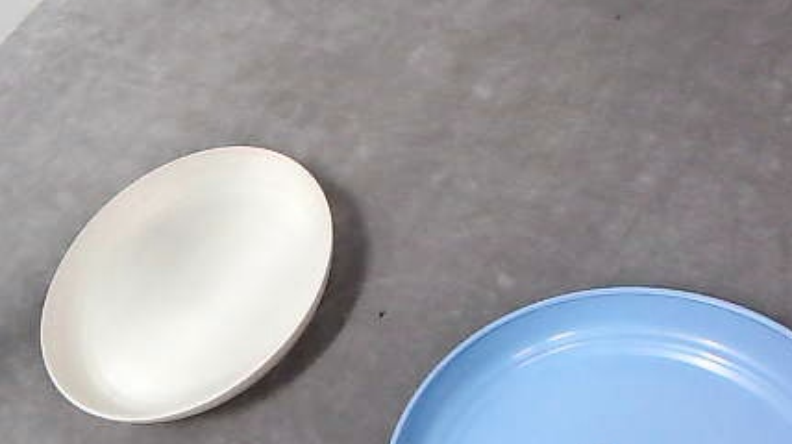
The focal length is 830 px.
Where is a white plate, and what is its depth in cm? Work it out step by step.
Pixel: (187, 285)
Endpoints: (73, 401), (304, 169)
Size in pixels = √((304 - 73)² + (401 - 169)²) = 327 px
Actual size ≈ 19.5 cm
Distance = focal length · actual size / size in pixels = 830 · 19.5 / 327 = 49.5 cm
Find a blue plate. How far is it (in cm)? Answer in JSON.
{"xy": [691, 383], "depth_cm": 36.5}
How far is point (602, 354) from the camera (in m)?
0.385
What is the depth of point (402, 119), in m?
0.539
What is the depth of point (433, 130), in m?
0.522
